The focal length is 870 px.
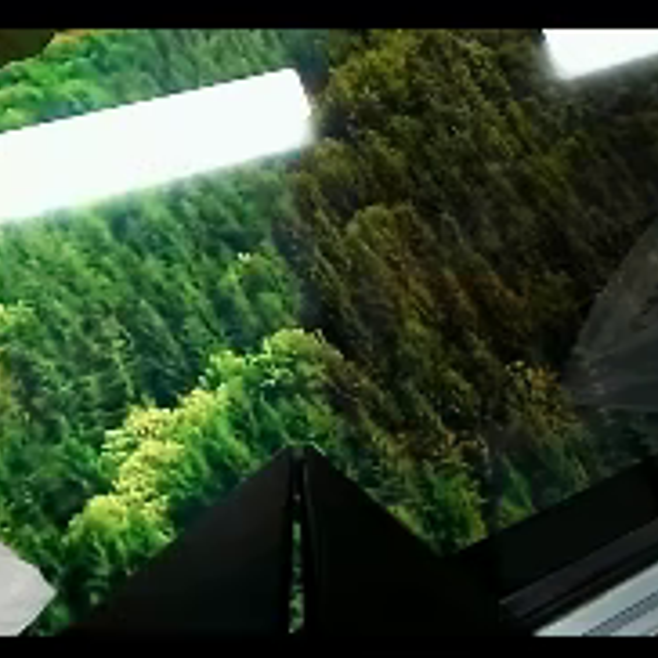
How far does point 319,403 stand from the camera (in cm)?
46.7

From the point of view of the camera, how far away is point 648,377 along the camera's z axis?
545 millimetres

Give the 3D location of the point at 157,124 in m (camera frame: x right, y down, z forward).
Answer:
(-0.092, -0.110, 0.465)

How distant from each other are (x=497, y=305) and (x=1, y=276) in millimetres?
277

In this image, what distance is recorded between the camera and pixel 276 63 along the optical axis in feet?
1.630

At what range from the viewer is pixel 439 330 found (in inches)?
19.72

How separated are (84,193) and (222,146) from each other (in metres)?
0.081

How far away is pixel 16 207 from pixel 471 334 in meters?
0.260

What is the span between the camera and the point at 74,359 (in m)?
0.426

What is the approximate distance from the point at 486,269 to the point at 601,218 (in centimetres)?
9.2

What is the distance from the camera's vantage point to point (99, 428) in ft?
1.390

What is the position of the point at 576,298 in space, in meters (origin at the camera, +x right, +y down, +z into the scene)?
(0.150, -0.019, 0.537)

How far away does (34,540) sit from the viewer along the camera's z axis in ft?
1.319

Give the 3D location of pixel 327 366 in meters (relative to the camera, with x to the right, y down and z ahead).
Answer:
(-0.001, 0.021, 0.473)

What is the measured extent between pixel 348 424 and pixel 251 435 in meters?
0.055

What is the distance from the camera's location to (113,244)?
444mm

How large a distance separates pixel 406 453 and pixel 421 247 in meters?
0.119

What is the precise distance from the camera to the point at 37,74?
1.466ft
